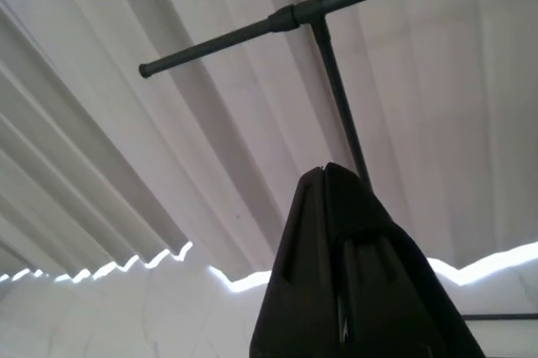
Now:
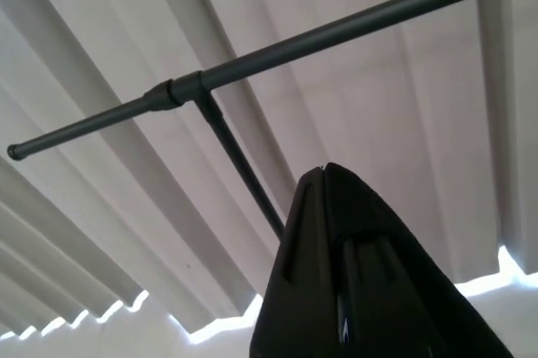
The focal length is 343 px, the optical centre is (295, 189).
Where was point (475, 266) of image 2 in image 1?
[516, 234]
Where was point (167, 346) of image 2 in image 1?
[208, 296]
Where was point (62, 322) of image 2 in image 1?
[114, 267]
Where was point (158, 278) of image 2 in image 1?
[209, 226]
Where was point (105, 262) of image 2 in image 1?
[158, 212]
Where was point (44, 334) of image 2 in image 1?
[96, 278]
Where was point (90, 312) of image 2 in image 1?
[140, 257]
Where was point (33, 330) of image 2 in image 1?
[86, 273]
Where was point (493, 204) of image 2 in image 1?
out of view
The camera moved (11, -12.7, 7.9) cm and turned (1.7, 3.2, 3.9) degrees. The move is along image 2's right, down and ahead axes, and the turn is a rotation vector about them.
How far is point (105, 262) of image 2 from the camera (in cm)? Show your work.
Same point in image 1: (158, 212)
Lens distortion: small
Corrected for the turn = (158, 212) rotated by (-1.7, -3.2, -3.9) degrees = (137, 233)
Parallax in x = 137 − 105 = 32 px
Pixels from centre = 137 − 295 = -158 px
Depth = (focal length × move right − pixels from centre × move ahead) ÷ parallax = (343 × 11 − (-158) × 7.9) ÷ 32 = (3773 − (-1248.2)) ÷ 32 = 5021.2 ÷ 32 = 156.9 cm
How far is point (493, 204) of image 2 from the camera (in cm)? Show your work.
Same point in image 1: out of view, so can't triangulate
Estimated depth ≈ 100.4 cm
